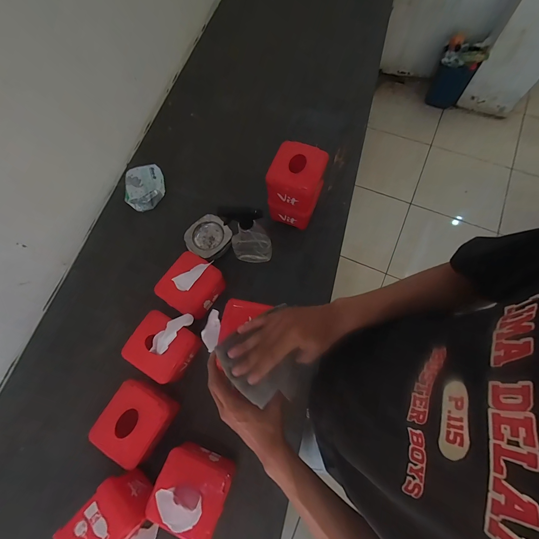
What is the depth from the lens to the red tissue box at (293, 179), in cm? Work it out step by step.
Opposite edges: (306, 144), (286, 203)
Real size across the line of sight ≈ 15.0 cm
Apparent size = √((306 − 286)² + (203 − 144)²) = 62 px
Focal length ≈ 280 px
Distance from the camera = focal length × real size ÷ apparent size = 280 × 15.0 ÷ 62 = 67.7 cm
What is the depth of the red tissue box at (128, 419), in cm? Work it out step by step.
Opposite edges: (157, 389), (109, 458)
Real size across the line of sight ≈ 17.5 cm
Apparent size = √((157 − 109)² + (458 − 389)²) = 84 px
Distance from the camera = focal length × real size ÷ apparent size = 280 × 17.5 ÷ 84 = 58.3 cm
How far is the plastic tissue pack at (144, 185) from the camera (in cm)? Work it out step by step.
Opposite edges: (144, 165), (144, 212)
Real size across the line of sight ≈ 13.5 cm
Apparent size = 212 − 165 = 47 px
Distance from the camera = focal length × real size ÷ apparent size = 280 × 13.5 ÷ 47 = 80.4 cm
